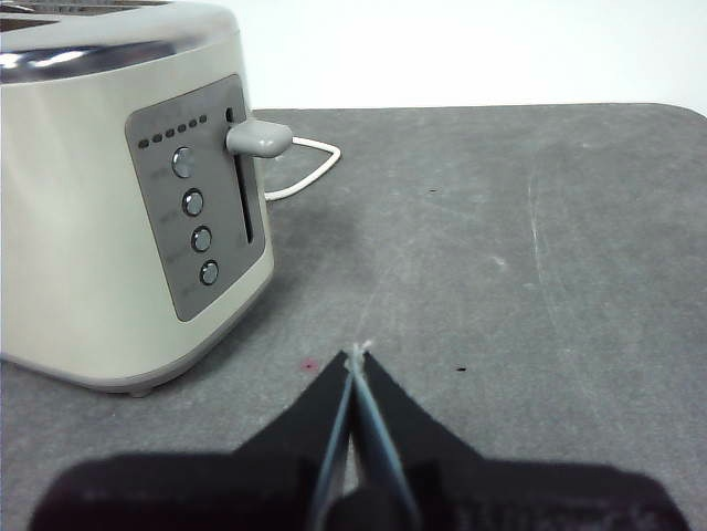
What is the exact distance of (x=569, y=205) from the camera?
1.515 feet

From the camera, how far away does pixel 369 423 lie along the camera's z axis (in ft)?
0.328

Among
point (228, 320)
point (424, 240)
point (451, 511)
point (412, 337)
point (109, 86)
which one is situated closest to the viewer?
point (451, 511)

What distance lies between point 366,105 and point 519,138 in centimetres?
24.5

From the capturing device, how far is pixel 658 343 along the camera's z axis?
30.6 cm

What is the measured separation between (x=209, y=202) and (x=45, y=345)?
10.8 centimetres

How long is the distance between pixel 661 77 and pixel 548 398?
629 millimetres

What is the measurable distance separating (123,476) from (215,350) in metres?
0.267

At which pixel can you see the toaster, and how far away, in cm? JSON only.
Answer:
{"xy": [111, 211], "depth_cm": 21.1}

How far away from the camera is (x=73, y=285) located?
222 millimetres

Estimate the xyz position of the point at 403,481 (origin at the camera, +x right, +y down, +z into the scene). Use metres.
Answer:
(0.006, 0.032, 0.074)

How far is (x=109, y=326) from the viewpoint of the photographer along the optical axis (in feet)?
0.777

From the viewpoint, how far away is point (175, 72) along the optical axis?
0.725ft

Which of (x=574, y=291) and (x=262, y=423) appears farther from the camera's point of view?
(x=574, y=291)

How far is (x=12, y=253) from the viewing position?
0.218 m

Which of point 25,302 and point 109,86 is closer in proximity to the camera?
point 109,86

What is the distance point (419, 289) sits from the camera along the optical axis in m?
0.359

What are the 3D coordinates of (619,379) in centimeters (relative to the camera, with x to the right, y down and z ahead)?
(14.5, 6.5, 28.2)
